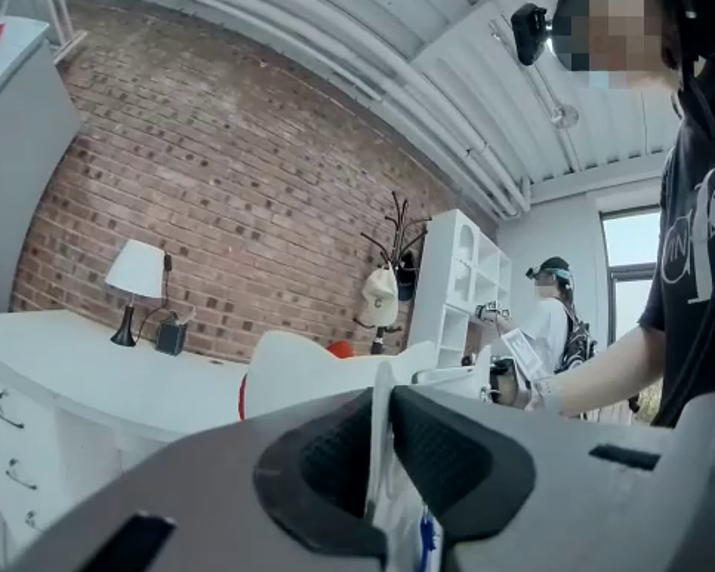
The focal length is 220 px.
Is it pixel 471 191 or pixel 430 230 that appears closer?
pixel 430 230

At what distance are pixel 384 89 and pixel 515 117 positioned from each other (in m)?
1.194

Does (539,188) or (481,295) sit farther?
(539,188)

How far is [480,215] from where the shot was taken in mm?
2162

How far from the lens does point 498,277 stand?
1677mm

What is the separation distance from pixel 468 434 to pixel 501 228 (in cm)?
285.5

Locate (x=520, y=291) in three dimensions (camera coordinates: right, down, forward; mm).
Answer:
(1615, 62, 1890)

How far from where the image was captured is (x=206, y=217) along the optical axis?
91.1cm

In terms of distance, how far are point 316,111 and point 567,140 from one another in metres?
2.160

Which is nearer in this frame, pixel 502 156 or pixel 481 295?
pixel 481 295

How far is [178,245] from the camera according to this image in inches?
33.43

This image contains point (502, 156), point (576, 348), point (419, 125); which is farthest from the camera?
point (502, 156)

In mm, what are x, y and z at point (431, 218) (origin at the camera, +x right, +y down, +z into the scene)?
(560, -518, 1603)

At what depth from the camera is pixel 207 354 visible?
898 mm

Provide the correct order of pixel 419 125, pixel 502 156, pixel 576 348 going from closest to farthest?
1. pixel 576 348
2. pixel 419 125
3. pixel 502 156

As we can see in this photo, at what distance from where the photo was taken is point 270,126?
1052 millimetres

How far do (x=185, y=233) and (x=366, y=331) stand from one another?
106.9 cm

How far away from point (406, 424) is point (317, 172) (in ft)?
4.402

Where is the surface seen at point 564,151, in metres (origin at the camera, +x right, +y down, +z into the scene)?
(1.979, -1.312, 1.423)

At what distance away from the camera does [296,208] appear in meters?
1.139

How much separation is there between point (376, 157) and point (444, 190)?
0.769 meters

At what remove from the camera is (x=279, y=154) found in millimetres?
1083

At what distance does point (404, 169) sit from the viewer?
1.570 metres
